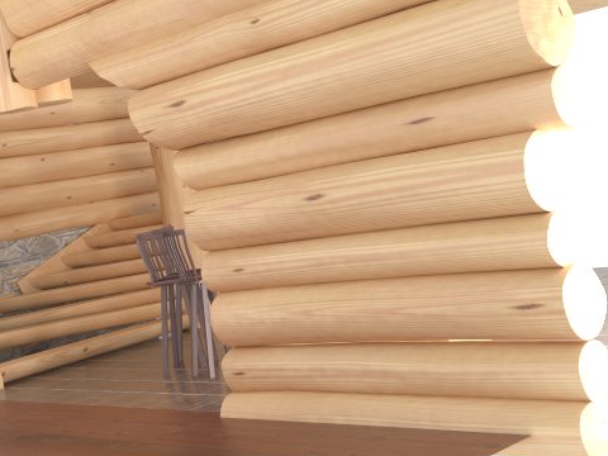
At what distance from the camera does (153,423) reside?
325 inches

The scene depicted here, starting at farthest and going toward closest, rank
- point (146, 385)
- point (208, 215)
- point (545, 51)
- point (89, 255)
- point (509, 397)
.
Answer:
1. point (89, 255)
2. point (146, 385)
3. point (208, 215)
4. point (509, 397)
5. point (545, 51)

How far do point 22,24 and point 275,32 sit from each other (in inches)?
121

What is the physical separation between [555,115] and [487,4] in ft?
2.30

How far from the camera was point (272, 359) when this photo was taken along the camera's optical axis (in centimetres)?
775

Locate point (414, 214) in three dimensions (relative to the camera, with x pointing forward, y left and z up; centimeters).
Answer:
(669, -65, 8)

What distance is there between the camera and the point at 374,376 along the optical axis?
279 inches

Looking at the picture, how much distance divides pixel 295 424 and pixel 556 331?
2.05 meters

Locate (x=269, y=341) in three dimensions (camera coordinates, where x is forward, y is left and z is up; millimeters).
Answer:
(7824, 243, -784)

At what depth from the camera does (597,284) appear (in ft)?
20.6

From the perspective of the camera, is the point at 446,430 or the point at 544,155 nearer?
the point at 544,155

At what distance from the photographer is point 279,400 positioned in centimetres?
771

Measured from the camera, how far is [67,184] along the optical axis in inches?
550

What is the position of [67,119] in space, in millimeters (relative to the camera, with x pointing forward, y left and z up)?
(14027, 2986, 1368)

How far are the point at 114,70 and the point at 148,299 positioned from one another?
17.3ft

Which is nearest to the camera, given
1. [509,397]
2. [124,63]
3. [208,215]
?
[509,397]

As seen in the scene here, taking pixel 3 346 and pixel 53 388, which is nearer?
pixel 53 388

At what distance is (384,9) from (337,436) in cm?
260

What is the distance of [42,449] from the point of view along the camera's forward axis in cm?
799

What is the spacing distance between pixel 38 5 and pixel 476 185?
4.53m

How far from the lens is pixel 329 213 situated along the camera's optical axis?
712cm

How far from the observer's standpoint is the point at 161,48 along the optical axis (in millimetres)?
8103

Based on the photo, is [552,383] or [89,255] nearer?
[552,383]
